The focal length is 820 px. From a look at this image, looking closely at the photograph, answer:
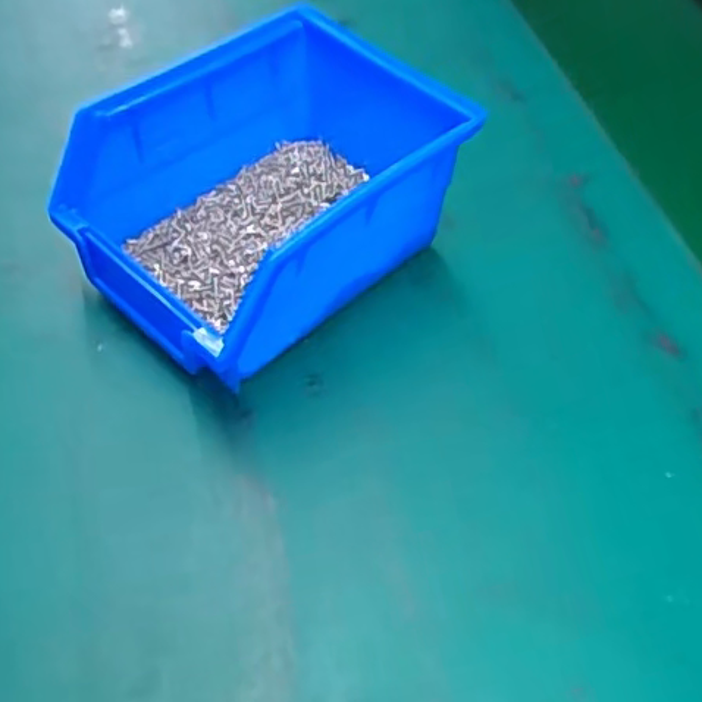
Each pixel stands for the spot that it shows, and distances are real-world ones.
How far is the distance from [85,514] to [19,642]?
0.157ft

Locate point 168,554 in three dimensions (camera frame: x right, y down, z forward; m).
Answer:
(-0.063, 0.070, 0.283)

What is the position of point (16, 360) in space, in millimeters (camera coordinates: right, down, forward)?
(-135, 4, 333)

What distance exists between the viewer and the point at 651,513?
0.983 ft

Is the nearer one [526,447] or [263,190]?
[526,447]

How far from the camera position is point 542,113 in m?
0.449

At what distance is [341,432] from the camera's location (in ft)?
1.041

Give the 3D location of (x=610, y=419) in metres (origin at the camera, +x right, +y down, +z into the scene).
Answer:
(0.103, 0.027, 0.322)

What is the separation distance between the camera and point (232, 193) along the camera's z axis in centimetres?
37.2

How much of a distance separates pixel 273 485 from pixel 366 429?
4.3 cm

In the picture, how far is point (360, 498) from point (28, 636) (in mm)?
119

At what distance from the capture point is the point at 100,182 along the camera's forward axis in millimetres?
330

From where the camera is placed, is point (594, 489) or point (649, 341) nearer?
point (594, 489)

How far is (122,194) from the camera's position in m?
0.340

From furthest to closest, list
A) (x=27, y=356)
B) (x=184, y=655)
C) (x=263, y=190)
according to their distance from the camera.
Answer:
(x=263, y=190)
(x=27, y=356)
(x=184, y=655)

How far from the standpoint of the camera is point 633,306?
1.174ft

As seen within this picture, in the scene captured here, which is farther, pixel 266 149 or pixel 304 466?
pixel 266 149

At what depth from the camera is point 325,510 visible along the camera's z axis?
0.299 m

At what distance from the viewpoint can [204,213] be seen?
1.187 feet

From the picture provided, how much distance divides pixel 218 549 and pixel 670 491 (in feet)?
0.552

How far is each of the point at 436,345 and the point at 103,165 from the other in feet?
0.503

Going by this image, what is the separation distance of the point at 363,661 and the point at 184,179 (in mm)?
213

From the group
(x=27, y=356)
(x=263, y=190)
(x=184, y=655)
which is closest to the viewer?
(x=184, y=655)
